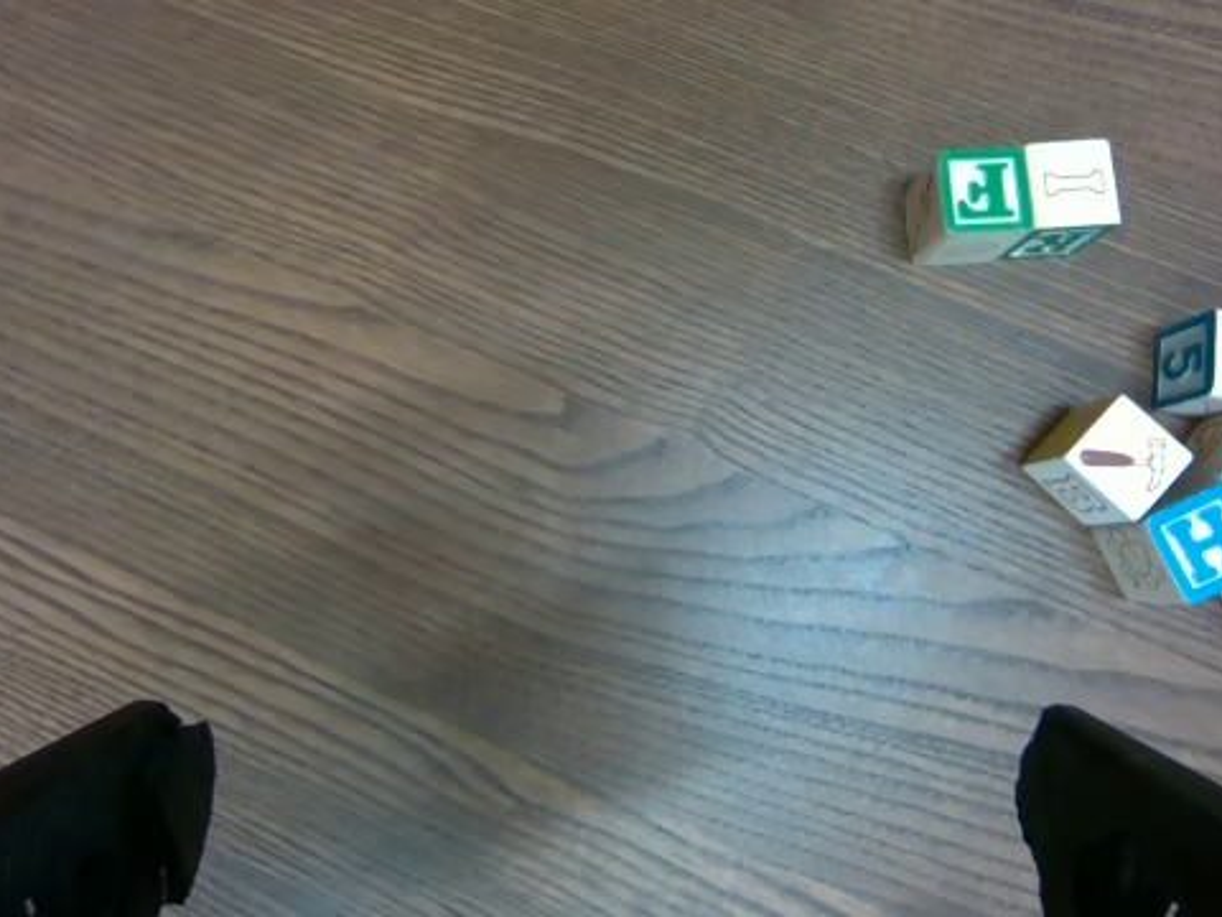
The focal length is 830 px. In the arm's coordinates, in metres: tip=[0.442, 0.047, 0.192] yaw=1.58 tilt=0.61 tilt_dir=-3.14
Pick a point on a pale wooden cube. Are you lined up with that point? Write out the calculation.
Pale wooden cube: pixel (1108, 459)
Where the gripper would land if lowered vertically: (576, 646)
Gap right in the image ≈ 0.172 m
Gap up in the image ≈ 0.062 m
Image right, in the arm's axes = (cos(yaw), sin(yaw)) = (cos(1.58), sin(1.58)) = (-0.009, 1.000)
Image up, in the arm's axes = (-sin(yaw), cos(yaw)) = (-1.000, -0.009)
Move = gap right × image right + gap up × image up = 0.172 × (-0.009, 1.000) + 0.062 × (-1.000, -0.009) = (-0.064, 0.171) m
Goal = tip + move = (0.442, 0.047) + (-0.064, 0.171) = (0.378, 0.218) m
Length of the move = √((-0.064)² + 0.171²) = 0.183 m
Lined up (within 0.02 m)? 0.183 ≥ 0.02, so no
